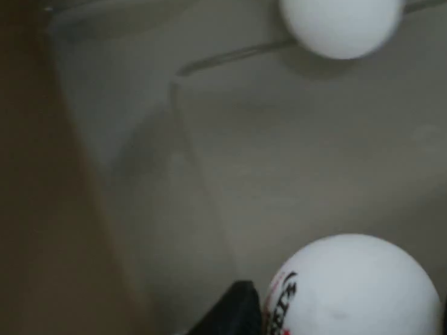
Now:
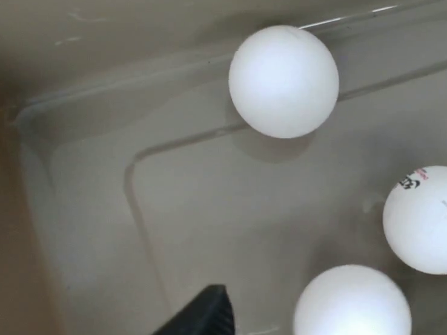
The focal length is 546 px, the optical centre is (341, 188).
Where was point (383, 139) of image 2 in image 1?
[438, 62]
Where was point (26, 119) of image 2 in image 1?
[60, 25]
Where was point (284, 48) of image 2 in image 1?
out of view
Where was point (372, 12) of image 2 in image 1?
out of view
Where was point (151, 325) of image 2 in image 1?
[199, 247]
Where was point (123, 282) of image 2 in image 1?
[170, 204]
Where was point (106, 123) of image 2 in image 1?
[146, 33]
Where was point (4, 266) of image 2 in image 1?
[55, 190]
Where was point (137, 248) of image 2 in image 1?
[182, 170]
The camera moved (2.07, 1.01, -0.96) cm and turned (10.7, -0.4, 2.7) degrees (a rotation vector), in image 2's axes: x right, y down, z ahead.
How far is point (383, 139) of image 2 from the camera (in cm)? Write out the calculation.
Same point in image 1: (438, 62)
Lens distortion: small
Corrected for the turn = (438, 62) rotated by (-10.7, 0.4, -2.7) degrees = (436, 162)
Shift in x = 436 - 383 = 53 px
Pixels from centre = 436 - 341 = 95 px
Depth = (focal length · move right - pixels from centre · move ahead) / shift = (546 · 2.07 - 95 · (-0.96)) / 53 = (1130.22 - (-91.2)) / 53 = 1221.42 / 53 = 23.0 cm
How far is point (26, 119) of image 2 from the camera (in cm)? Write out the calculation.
Same point in image 1: (60, 25)
Lens distortion: small
Corrected for the turn = (60, 25) rotated by (-10.7, 0.4, -2.7) degrees = (70, 144)
Shift in x = 70 - 26 = 44 px
Pixels from centre = 70 - 341 = -271 px
Depth = (focal length · move right - pixels from centre · move ahead) / shift = (546 · 2.07 - (-271) · (-0.96)) / 44 = (1130.22 - 260.16) / 44 = 870.06 / 44 = 19.8 cm
